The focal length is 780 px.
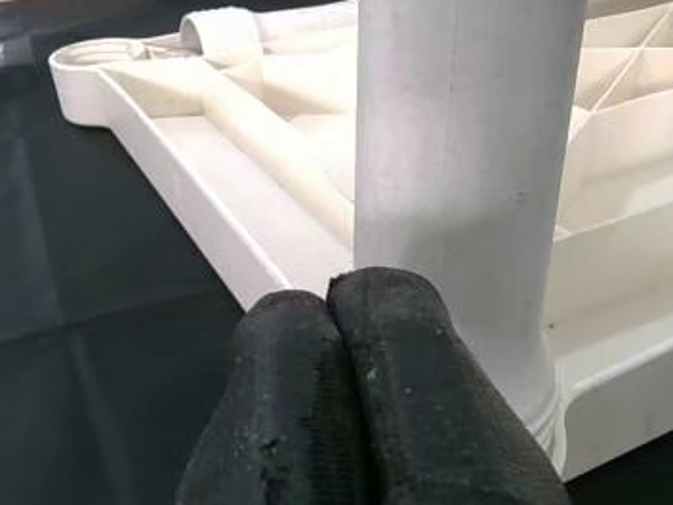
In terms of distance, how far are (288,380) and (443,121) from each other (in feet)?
0.228

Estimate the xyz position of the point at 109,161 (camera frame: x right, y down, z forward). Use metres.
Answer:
(-0.113, -0.045, 0.382)

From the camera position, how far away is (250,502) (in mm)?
61

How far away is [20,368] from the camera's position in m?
0.252

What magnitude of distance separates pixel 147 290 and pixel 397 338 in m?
0.224

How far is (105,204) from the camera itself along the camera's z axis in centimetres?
34.4

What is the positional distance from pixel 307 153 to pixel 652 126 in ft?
0.426

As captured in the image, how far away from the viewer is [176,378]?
245mm

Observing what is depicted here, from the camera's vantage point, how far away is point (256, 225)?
0.293 metres

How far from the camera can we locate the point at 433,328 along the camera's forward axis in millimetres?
79

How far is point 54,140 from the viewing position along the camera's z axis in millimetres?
410

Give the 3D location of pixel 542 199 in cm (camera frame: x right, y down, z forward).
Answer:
(3.6, -0.9, 14.1)

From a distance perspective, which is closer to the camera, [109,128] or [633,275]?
[633,275]

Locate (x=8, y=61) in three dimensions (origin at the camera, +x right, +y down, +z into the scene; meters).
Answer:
(-0.224, -0.130, 0.517)

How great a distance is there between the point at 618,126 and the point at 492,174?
17.4 cm

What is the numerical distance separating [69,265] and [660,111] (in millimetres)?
232

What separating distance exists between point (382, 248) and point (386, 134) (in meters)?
0.022

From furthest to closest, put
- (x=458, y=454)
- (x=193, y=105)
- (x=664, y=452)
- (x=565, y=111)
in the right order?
(x=193, y=105), (x=664, y=452), (x=565, y=111), (x=458, y=454)

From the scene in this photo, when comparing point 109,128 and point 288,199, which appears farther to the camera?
point 109,128

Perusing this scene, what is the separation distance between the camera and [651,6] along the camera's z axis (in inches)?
17.80

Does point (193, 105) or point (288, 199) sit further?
point (193, 105)

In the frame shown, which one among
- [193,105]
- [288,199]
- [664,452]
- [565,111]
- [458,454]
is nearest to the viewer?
[458,454]

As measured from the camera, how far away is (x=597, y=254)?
0.739 feet
